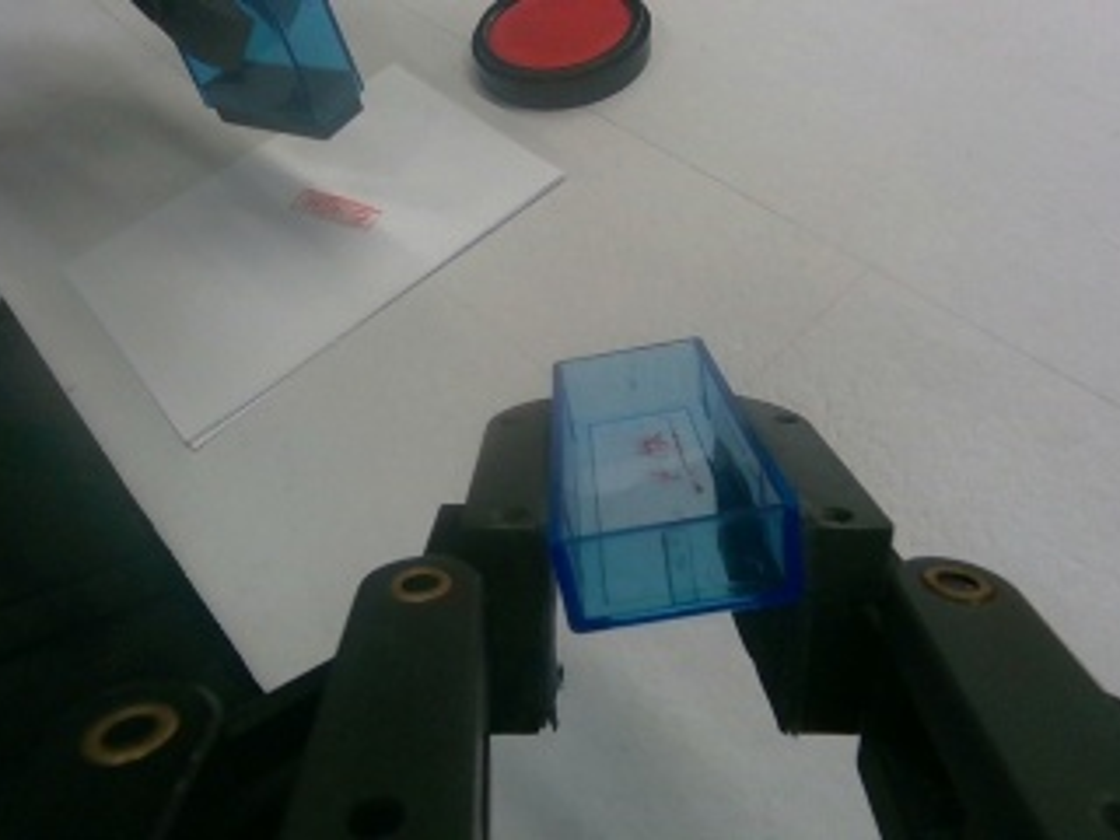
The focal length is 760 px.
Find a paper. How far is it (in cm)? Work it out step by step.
Pixel: (243, 278)
Opposite edges: (129, 359), (465, 112)
Size in pixels = √((465 - 129)² + (359 - 112)²) = 417 px
Physical size ≈ 14.7 cm
Distance = focal length · physical size / size in pixels = 760 · 14.7 / 417 = 26.8 cm
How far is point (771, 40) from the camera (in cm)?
29.0
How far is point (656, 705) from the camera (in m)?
0.169
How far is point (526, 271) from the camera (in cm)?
24.2
